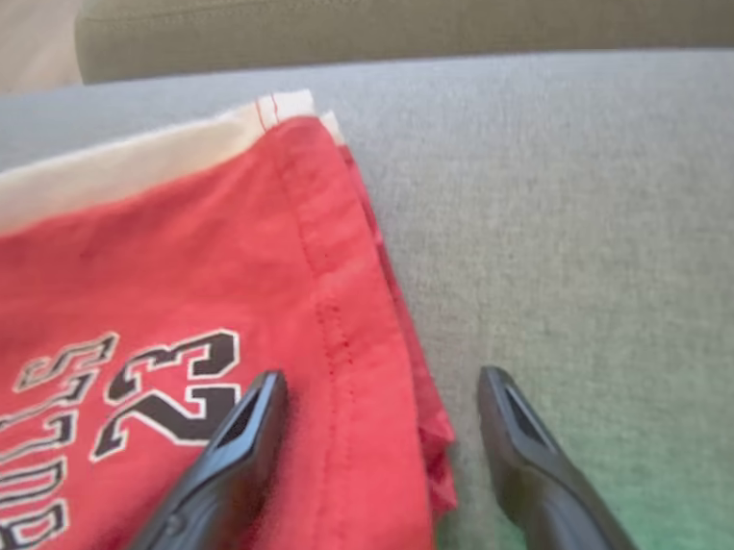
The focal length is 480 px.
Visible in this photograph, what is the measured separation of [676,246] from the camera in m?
0.12

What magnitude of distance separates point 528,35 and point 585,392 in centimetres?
27.7

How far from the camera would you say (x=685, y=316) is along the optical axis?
108 mm

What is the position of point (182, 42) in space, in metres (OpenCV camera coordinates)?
(-0.139, -0.175, 0.370)

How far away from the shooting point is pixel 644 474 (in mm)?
91

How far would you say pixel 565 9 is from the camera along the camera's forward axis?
296 millimetres

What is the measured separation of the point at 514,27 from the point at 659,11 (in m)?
0.08

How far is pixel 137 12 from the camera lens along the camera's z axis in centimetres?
37.7

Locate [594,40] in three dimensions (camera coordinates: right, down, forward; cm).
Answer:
(14.1, -14.5, 30.0)

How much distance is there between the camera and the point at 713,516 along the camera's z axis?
84 mm

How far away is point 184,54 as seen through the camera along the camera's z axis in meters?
0.37

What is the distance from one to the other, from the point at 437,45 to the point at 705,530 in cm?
31.1

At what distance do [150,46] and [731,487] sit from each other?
434 mm

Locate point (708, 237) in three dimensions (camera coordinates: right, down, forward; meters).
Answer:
(0.086, -0.009, 0.119)

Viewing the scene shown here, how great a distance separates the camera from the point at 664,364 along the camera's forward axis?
0.10 meters

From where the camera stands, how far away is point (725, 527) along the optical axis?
0.08 m
